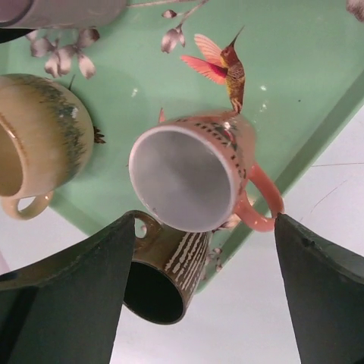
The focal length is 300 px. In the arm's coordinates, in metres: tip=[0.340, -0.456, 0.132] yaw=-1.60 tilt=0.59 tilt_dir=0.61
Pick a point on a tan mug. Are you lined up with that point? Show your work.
Tan mug: pixel (47, 129)
Where the gripper would land: (223, 196)
Gap right in the picture ~ -0.146 m
Gap up in the picture ~ 0.026 m
Picture right, in the arm's axes = (cos(yaw), sin(yaw)) = (cos(-1.60), sin(-1.60)) = (-0.029, -1.000)
Picture up, in the arm's axes = (-sin(yaw), cos(yaw)) = (1.000, -0.029)
Move = gap right * picture right + gap up * picture up = -0.146 * (-0.029, -1.000) + 0.026 * (1.000, -0.029) = (0.030, 0.145) m
Target = tip + move = (0.340, -0.456) + (0.030, 0.145) = (0.370, -0.311) m
Length of the move = sqrt(0.030**2 + 0.145**2) = 0.148 m
Lined up (within 0.02 m)? 0.148 >= 0.02, so no
